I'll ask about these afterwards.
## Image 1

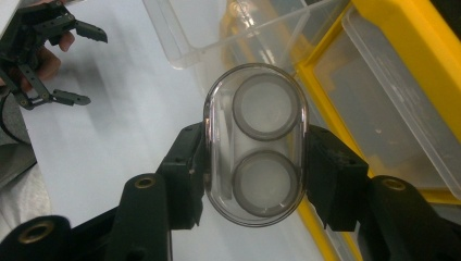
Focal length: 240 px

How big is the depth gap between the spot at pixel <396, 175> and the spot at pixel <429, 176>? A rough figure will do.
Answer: The depth of the spot at pixel <396, 175> minus the depth of the spot at pixel <429, 176> comes out to 24 mm.
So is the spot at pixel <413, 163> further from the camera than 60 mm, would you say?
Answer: yep
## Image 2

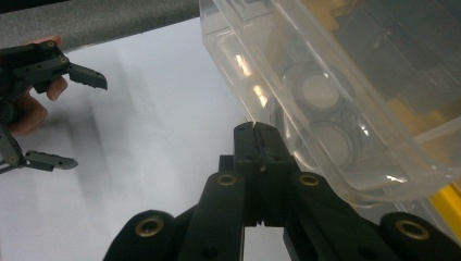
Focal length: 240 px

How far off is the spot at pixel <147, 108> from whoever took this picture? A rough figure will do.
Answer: The z-distance from the camera to the spot at pixel <147, 108> is 365 mm.
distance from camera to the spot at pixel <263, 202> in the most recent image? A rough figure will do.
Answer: The spot at pixel <263, 202> in the most recent image lies at roughly 82 mm from the camera.
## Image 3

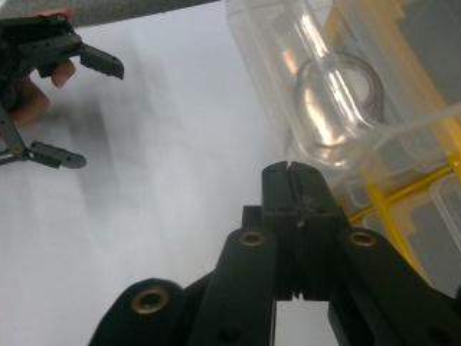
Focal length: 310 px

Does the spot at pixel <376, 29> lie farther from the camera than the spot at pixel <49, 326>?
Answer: nope
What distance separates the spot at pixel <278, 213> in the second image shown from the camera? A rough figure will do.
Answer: Judging by eye, the spot at pixel <278, 213> in the second image shown is 81 mm from the camera.
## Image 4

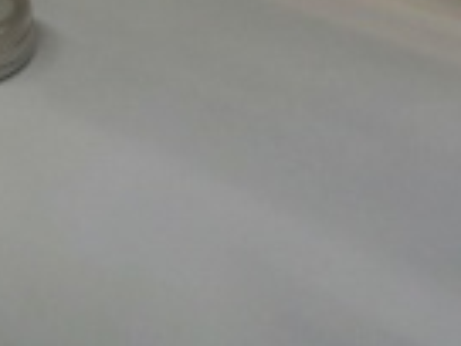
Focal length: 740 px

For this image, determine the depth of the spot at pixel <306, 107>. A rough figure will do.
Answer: The spot at pixel <306, 107> sits 231 mm from the camera.
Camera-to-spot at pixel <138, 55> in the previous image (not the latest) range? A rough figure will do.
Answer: The image puts the spot at pixel <138, 55> in the previous image (not the latest) at a depth of 425 mm.
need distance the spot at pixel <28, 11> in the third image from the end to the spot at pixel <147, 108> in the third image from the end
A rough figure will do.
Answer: distance from the spot at pixel <28, 11> in the third image from the end to the spot at pixel <147, 108> in the third image from the end is roughly 1501 mm
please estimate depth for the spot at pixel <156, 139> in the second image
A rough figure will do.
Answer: Along the camera's viewing axis, the spot at pixel <156, 139> in the second image is 346 mm out.
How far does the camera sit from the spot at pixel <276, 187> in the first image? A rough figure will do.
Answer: Judging by eye, the spot at pixel <276, 187> in the first image is 79 mm from the camera.
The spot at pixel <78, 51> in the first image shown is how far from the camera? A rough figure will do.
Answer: Seen from the camera, the spot at pixel <78, 51> in the first image shown lies at a depth of 428 mm.
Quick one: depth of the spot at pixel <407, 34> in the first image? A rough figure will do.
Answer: The range from the camera to the spot at pixel <407, 34> in the first image is 105 mm.
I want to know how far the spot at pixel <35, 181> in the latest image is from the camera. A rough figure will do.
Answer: The spot at pixel <35, 181> in the latest image is at a depth of 199 mm.
